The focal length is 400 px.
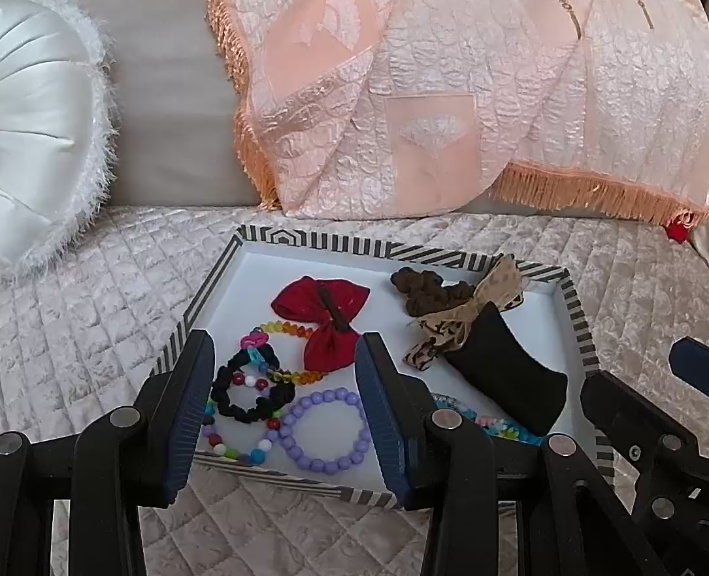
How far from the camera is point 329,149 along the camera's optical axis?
0.421m

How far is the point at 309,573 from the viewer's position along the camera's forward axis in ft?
0.657

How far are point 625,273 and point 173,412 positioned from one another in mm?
508

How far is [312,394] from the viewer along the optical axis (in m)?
0.290

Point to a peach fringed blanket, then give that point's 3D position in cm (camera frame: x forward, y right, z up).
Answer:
[484,49], at (37.3, 15.5, 25.3)

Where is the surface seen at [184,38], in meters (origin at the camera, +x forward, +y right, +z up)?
(0.381, -0.193, 0.297)

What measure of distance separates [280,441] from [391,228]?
283 mm

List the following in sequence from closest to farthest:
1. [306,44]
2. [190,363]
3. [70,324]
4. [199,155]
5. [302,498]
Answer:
[190,363]
[302,498]
[70,324]
[306,44]
[199,155]

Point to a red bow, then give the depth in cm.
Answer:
[321, 307], 33.8 cm

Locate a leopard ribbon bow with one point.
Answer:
(451,324)

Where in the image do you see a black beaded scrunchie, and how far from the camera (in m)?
[252, 389], 0.291 m

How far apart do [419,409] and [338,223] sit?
395 millimetres

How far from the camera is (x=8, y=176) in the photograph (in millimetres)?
295

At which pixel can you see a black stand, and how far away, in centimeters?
(510, 369), 28.4 centimeters

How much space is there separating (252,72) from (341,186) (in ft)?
0.547

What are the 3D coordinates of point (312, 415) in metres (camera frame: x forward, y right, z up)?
(0.282, -0.028, -0.093)

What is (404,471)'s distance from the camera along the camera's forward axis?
2.95 inches

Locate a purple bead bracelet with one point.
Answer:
[324,432]

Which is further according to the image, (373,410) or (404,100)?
(404,100)

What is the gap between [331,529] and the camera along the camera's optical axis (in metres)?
0.224

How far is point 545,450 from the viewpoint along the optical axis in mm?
76

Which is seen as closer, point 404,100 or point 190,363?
point 190,363

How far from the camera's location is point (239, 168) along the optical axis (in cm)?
48.1
